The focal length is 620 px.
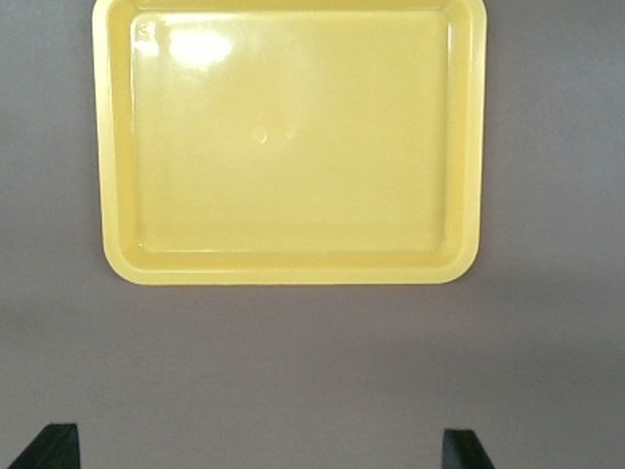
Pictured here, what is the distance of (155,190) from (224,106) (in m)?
0.100

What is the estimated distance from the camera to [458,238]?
55.9cm

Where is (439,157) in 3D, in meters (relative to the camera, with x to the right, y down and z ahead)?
(0.115, -0.071, 0.563)

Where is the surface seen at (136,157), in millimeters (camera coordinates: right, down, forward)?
(-161, -71, 559)

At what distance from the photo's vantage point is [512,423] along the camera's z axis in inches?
23.69

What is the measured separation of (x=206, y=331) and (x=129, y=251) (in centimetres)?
10.4

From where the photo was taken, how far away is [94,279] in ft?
1.901

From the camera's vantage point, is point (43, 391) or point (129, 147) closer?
point (129, 147)

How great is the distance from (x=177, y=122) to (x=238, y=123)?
55mm

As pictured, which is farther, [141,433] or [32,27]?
[141,433]

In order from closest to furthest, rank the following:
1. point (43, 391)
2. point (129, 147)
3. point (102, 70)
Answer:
point (102, 70)
point (129, 147)
point (43, 391)

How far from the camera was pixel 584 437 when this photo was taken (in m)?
0.605

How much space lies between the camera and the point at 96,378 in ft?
1.950

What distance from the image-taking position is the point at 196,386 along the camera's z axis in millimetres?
595

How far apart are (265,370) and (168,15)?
0.339 meters

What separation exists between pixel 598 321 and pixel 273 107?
1.200 feet

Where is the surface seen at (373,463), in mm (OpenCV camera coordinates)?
(60, 223, 607)

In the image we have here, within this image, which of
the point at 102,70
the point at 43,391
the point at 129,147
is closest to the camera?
the point at 102,70

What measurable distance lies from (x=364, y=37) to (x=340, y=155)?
0.107 m

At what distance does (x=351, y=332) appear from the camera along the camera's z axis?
587 mm

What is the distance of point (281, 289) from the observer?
58.0 centimetres

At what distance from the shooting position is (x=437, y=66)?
21.62 inches
